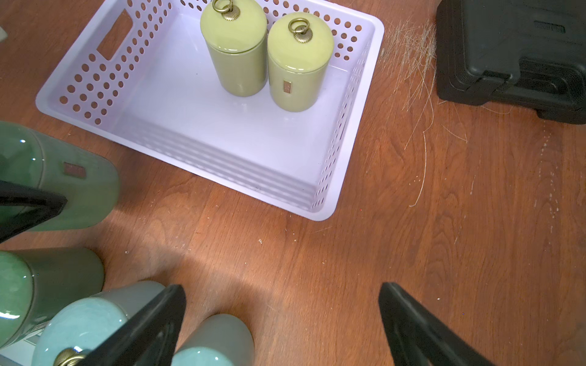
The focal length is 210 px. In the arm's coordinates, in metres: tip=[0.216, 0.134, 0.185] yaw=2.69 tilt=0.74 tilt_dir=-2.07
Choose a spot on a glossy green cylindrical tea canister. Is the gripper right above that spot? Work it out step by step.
Glossy green cylindrical tea canister: at (49, 277)
Where the gripper would land: (279, 262)
Error right in the image ≈ -0.217 m
Error up in the image ≈ -0.010 m
Image right, in the arm's axes = (cos(yaw), sin(yaw)) = (cos(2.69), sin(2.69)) = (-0.900, 0.436)
Image up, in the arm's axes = (-sin(yaw), cos(yaw)) = (-0.436, -0.900)
Move = error right × image right + error up × image up = -0.217 × (-0.900, 0.436) + (-0.010) × (-0.436, -0.900) = (0.200, -0.086) m
Goal = tip + move = (0.216, 0.134) + (0.200, -0.086) = (0.416, 0.048) m
Distance to move = √(0.200² + (-0.086)²) = 0.218 m
Lined up (within 0.02 m)? 0.218 ≥ 0.02, so no
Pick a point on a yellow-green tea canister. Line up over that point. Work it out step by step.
Yellow-green tea canister: at (300, 34)
Where the gripper would land: (279, 262)
Error right in the image ≈ 0.017 m
Error up in the image ≈ 0.231 m
Image right, in the arm's axes = (cos(yaw), sin(yaw)) = (cos(2.69), sin(2.69)) = (-0.900, 0.436)
Image up, in the arm's axes = (-sin(yaw), cos(yaw)) = (-0.436, -0.900)
Move = error right × image right + error up × image up = 0.017 × (-0.900, 0.436) + 0.231 × (-0.436, -0.900) = (-0.116, -0.200) m
Goal = tip + move = (0.216, 0.134) + (-0.116, -0.200) = (0.100, -0.066) m
Distance to move = √((-0.116)² + (-0.200)²) = 0.231 m
Lined up before the move (within 0.02 m)? 0.231 ≥ 0.02, so no
